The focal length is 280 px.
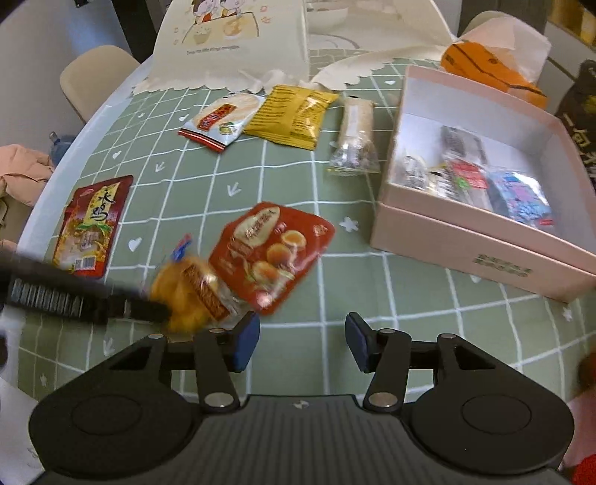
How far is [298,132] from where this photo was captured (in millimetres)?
255

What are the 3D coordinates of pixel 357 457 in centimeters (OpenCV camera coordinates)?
(1.0, 3.7, 3.9)

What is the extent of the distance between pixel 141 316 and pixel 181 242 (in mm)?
87

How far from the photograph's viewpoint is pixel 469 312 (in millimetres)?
167

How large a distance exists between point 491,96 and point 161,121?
417 mm

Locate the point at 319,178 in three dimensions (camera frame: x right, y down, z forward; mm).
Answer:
(16, -64, 237)

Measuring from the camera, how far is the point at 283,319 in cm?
17.8

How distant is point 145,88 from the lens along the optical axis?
412 millimetres

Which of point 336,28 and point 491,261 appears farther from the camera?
point 336,28

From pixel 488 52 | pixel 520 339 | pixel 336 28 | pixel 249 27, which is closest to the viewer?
pixel 520 339

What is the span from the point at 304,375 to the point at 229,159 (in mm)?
213

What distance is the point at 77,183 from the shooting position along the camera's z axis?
290mm

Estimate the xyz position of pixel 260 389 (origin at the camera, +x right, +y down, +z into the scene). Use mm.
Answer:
(-26, 85, 156)

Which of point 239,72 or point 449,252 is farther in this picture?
point 239,72

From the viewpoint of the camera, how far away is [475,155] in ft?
0.669

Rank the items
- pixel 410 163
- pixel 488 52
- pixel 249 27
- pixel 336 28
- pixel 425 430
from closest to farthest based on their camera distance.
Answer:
pixel 425 430, pixel 410 163, pixel 488 52, pixel 249 27, pixel 336 28

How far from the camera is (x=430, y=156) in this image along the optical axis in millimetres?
242

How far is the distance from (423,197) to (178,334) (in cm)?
17.6

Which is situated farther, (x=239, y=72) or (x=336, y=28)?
(x=336, y=28)

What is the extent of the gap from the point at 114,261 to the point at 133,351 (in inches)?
7.44

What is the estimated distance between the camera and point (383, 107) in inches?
11.44

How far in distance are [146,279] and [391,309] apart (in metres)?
0.189

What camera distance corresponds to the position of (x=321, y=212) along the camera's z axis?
21.9cm
